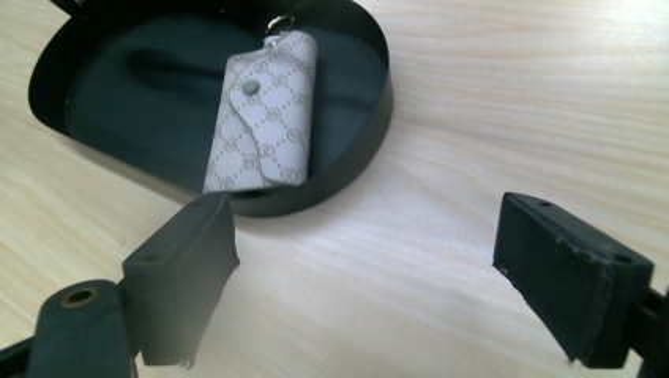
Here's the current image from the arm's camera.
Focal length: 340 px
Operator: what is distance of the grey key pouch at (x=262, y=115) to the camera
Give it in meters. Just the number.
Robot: 0.191
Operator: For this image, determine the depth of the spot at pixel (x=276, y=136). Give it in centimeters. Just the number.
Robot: 18.5
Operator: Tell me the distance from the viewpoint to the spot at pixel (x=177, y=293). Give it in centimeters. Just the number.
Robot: 6.7
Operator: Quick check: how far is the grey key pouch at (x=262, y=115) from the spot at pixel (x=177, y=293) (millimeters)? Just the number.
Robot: 139
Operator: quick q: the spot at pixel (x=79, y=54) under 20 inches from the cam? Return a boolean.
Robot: true
